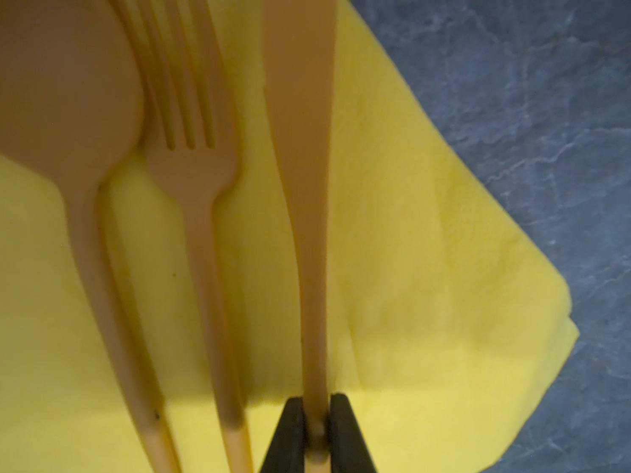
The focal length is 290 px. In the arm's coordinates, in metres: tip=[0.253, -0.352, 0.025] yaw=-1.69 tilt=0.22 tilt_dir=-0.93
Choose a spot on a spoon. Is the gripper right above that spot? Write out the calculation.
Spoon: pixel (26, 68)
Where the gripper would land: (303, 390)
Gap right in the image: about -0.062 m
Gap up in the image: about 0.093 m
Image right, in the arm's axes = (cos(yaw), sin(yaw)) = (cos(-1.69), sin(-1.69)) = (-0.119, -0.993)
Image up, in the arm's axes = (-sin(yaw), cos(yaw)) = (0.993, -0.119)
Move = gap right * image right + gap up * image up = -0.062 * (-0.119, -0.993) + 0.093 * (0.993, -0.119) = (0.100, 0.050) m
Target = tip + move = (0.253, -0.352) + (0.100, 0.050) = (0.353, -0.302) m
Length of the move = sqrt(0.100^2 + 0.050^2) = 0.112 m
Lined up (within 0.02 m)? 0.112 >= 0.02, so no
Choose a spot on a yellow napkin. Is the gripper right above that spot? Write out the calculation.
Yellow napkin: pixel (454, 331)
Where the gripper would land: (303, 390)
Gap right in the image: about 0.053 m
Gap up in the image: about 0.021 m
Image right, in the arm's axes = (cos(yaw), sin(yaw)) = (cos(-1.69), sin(-1.69)) = (-0.119, -0.993)
Image up, in the arm's axes = (-sin(yaw), cos(yaw)) = (0.993, -0.119)
Move = gap right * image right + gap up * image up = 0.053 * (-0.119, -0.993) + 0.021 * (0.993, -0.119) = (0.015, -0.055) m
Target = tip + move = (0.253, -0.352) + (0.015, -0.055) = (0.268, -0.407) m
Length of the move = sqrt(0.015^2 + (-0.055)^2) = 0.057 m
Lined up (within 0.02 m)? 0.057 >= 0.02, so no
